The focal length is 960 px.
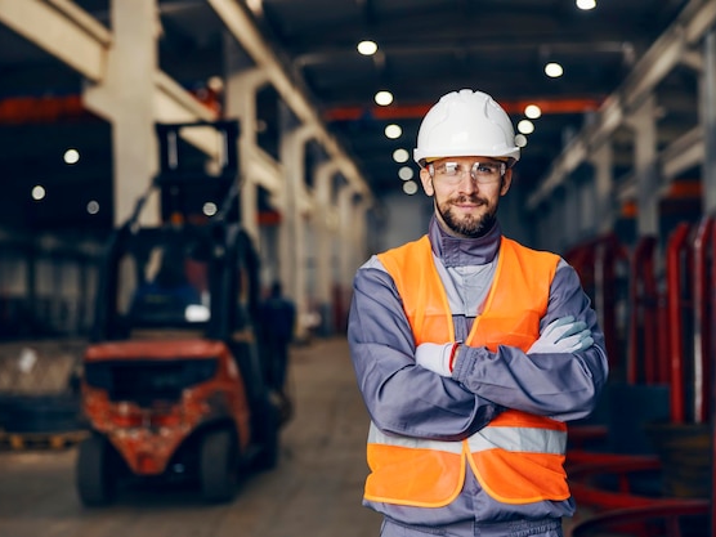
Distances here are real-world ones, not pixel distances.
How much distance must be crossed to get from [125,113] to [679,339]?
9.49 metres

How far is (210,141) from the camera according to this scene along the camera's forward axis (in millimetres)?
18047

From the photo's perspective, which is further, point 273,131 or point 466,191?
point 273,131

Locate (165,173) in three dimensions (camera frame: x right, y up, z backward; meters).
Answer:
(-1.82, 0.90, -9.04)

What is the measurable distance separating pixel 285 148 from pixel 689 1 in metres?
13.1

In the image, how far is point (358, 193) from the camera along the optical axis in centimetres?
4362

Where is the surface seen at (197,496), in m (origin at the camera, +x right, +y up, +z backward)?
(-1.30, -1.85, -7.79)

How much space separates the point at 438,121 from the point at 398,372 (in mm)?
754

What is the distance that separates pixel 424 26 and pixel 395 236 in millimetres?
33207

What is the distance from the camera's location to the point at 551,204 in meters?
40.1

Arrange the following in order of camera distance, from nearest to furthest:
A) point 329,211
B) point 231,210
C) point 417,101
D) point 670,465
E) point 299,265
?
point 670,465 → point 231,210 → point 417,101 → point 299,265 → point 329,211

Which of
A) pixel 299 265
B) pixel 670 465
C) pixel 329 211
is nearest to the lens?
pixel 670 465

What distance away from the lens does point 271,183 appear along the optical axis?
2509cm

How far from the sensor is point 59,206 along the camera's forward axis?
10422mm

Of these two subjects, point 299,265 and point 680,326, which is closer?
point 680,326

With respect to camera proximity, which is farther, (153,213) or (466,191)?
(153,213)

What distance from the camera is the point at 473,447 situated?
8.13ft

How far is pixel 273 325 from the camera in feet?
40.1

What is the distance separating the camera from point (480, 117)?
2.72 m

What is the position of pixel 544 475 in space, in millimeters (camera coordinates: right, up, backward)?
(480, -535, -2475)

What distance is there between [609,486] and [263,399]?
303cm

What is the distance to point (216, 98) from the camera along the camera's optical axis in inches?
936

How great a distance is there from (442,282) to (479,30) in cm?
1147
